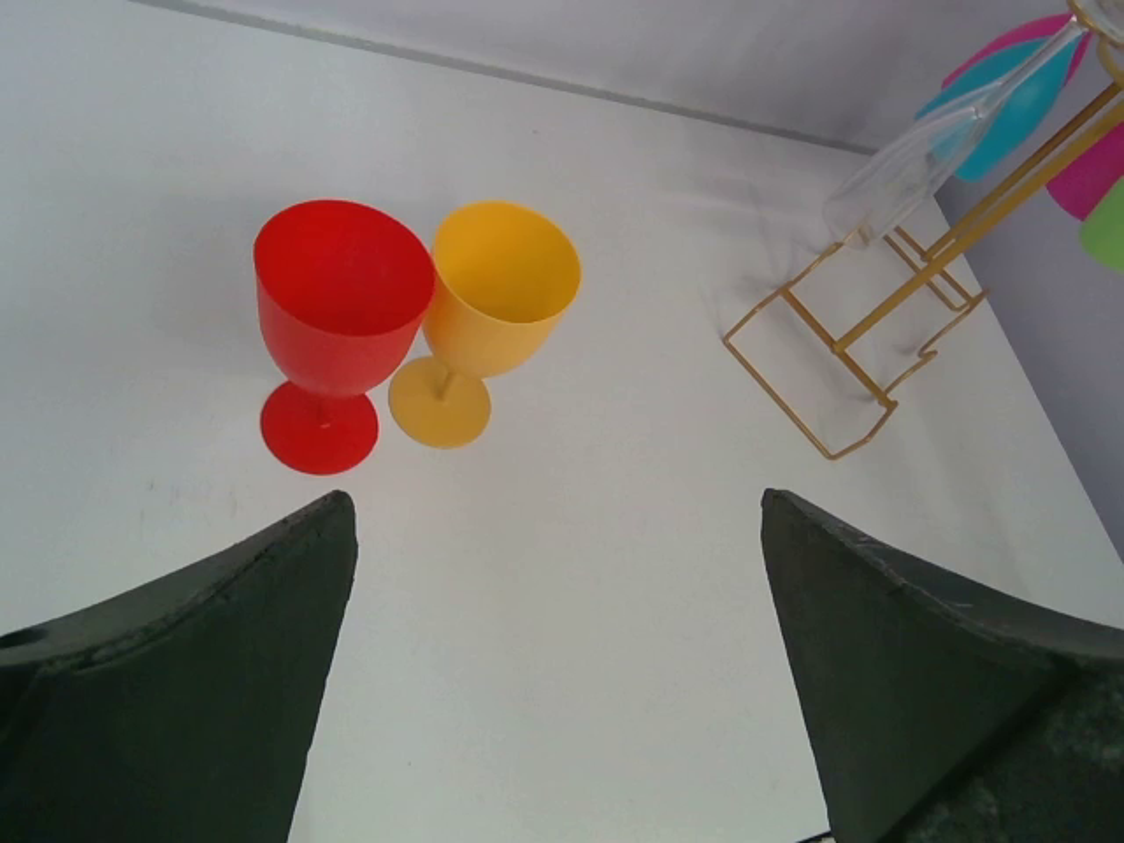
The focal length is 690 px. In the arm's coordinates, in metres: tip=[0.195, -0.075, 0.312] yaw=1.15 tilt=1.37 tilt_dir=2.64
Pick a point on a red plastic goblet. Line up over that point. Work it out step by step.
Red plastic goblet: pixel (345, 276)
Spot straight below the gripper: (374, 679)
Offset right in the picture ≈ -0.053 m
Offset up in the picture ≈ 0.190 m
Picture right, in the arm's axes = (cos(yaw), sin(yaw)) = (cos(1.15), sin(1.15)) = (0.408, 0.913)
Picture up, in the arm's axes = (-sin(yaw), cos(yaw)) = (-0.913, 0.408)
Move = offset right × picture right + offset up × picture up = -0.053 × (0.408, 0.913) + 0.190 × (-0.913, 0.408) = (-0.195, 0.029) m
Target = tip + move = (0.195, -0.075) + (-0.195, 0.029) = (0.000, -0.046) m
Distance to move = √((-0.195)² + 0.029²) = 0.197 m
Already lined up (within 0.02 m)? 0.197 ≥ 0.02, so no
